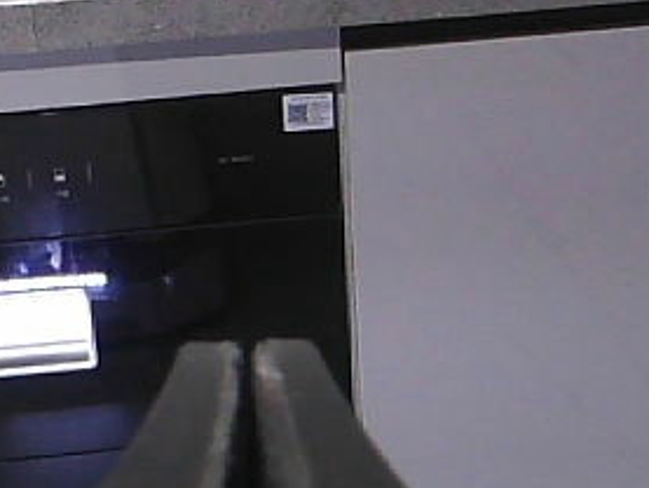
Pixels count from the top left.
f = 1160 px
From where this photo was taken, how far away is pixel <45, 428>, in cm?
100.2 cm
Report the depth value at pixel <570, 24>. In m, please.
0.886 m
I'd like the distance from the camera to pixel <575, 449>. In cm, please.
106.2 cm
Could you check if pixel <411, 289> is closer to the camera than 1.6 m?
Yep
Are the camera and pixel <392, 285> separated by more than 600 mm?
Yep
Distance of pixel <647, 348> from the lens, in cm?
102.0 cm
